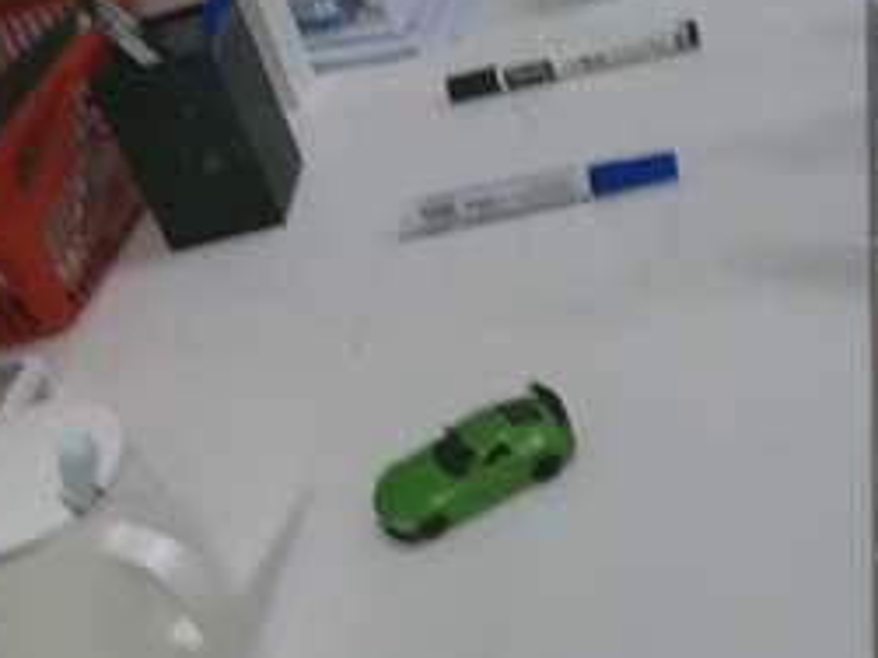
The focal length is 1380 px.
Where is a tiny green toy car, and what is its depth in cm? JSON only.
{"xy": [508, 446], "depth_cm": 52.6}
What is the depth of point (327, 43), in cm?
90.0
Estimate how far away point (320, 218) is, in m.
0.758
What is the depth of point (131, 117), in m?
0.726
